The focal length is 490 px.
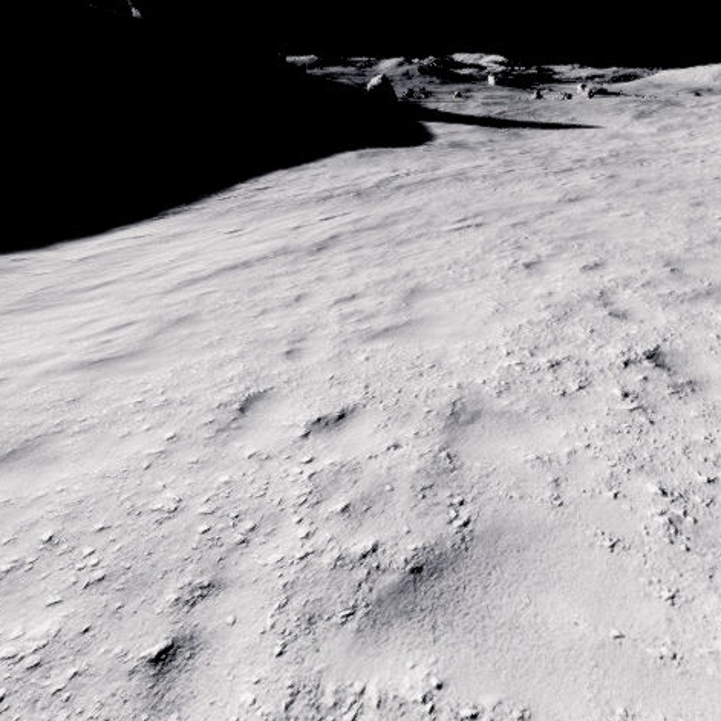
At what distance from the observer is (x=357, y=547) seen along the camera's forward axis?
10.4 ft

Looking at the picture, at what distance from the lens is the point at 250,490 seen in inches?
152

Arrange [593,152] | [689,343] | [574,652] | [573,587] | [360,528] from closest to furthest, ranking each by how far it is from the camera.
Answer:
[574,652] < [573,587] < [360,528] < [689,343] < [593,152]

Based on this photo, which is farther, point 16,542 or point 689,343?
point 689,343

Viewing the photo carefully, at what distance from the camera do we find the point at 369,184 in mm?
22490

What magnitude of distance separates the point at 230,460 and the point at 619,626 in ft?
9.74

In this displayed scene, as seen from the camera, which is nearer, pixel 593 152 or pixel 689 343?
pixel 689 343

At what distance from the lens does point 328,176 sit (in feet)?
85.2

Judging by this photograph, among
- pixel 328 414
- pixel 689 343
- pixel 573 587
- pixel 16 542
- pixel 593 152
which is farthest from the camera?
pixel 593 152

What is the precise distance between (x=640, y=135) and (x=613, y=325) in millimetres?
36418

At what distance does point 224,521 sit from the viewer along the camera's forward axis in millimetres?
3561

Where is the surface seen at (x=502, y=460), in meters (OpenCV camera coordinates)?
(1.07, 0.72, 3.76)

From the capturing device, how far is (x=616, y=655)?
2.38 m

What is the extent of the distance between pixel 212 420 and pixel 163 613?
223cm

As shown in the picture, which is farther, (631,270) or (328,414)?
(631,270)

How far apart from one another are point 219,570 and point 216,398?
250 cm

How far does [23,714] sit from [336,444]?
2440mm

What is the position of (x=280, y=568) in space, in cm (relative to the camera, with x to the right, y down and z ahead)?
(-48, 123, 309)

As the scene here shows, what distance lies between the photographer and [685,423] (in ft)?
12.8

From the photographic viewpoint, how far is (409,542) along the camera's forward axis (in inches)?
124

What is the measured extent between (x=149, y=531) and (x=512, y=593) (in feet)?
7.89

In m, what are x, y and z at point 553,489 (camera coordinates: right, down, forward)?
(1.30, 0.85, 3.41)

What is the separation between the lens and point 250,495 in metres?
3.80
